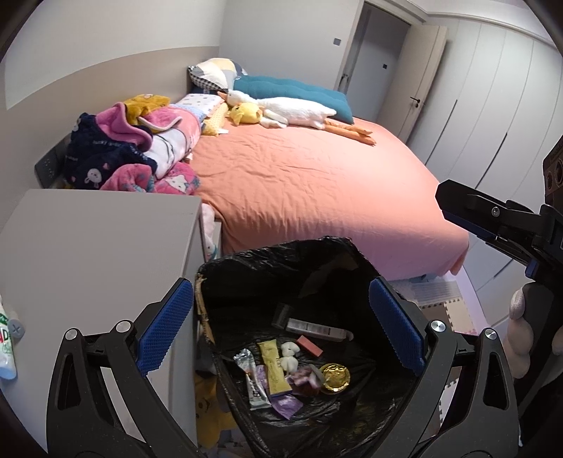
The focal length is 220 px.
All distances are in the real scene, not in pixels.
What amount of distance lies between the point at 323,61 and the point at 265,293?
281.0cm

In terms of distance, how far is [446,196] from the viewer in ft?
0.313

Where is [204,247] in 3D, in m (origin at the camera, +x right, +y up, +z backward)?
(-0.151, -0.042, -0.400)

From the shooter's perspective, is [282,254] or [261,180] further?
[261,180]

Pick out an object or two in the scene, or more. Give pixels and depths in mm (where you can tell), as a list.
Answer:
- red-brown box [310,345]: 452 mm
- gold foil disc [334,377]: 388 mm
- grey bedside cabinet [88,240]
- black bag [327,254]: 445 mm
- small bottle [7,345]
- orange bed [310,183]: 922 mm

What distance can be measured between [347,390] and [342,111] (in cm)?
180.4

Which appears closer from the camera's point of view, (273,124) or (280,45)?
(273,124)

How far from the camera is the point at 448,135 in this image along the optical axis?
1.511 meters

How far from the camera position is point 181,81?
115.9 cm

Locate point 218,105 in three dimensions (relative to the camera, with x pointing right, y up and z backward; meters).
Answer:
(-0.427, 0.792, -1.238)

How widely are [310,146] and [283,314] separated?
96.3 centimetres

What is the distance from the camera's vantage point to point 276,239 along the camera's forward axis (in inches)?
31.42

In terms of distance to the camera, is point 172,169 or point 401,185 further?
point 401,185

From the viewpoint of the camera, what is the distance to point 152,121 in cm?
57.4

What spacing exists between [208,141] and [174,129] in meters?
0.357

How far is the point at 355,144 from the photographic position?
4.392ft

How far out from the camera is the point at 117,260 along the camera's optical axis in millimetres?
217

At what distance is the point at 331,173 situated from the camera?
1.017 meters
